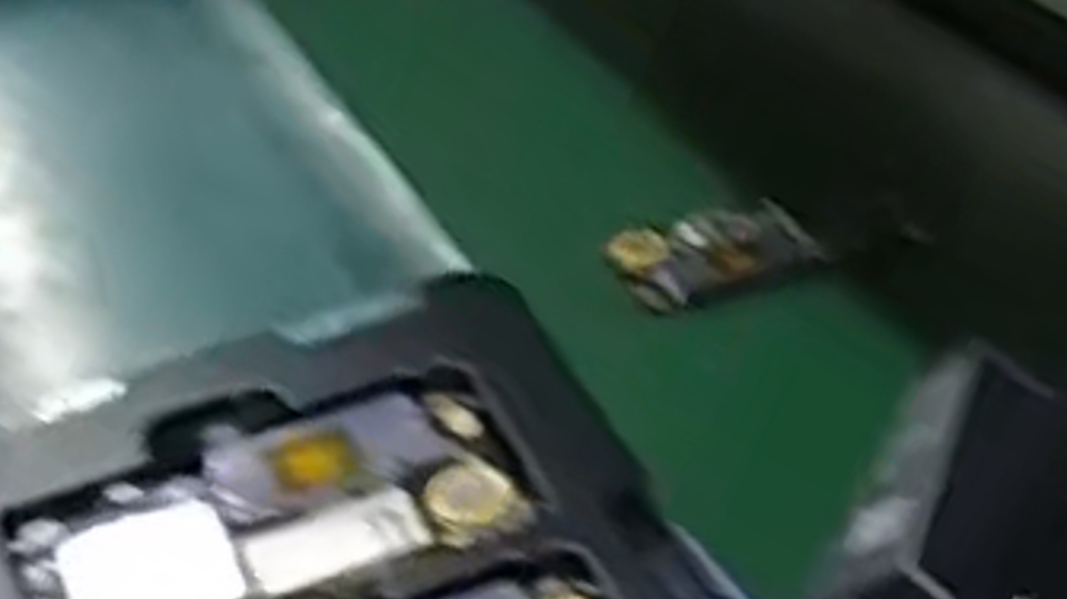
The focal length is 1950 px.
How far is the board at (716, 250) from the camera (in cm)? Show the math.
Endpoints: (616, 279), (810, 232)
Real size ≈ 8.3 cm
Size in pixels = √((810 - 616)² + (279 - 232)²) = 200 px
Distance from the camera = focal length × real size / size in pixels = 1950 × 8.3 / 200 = 80.9 cm
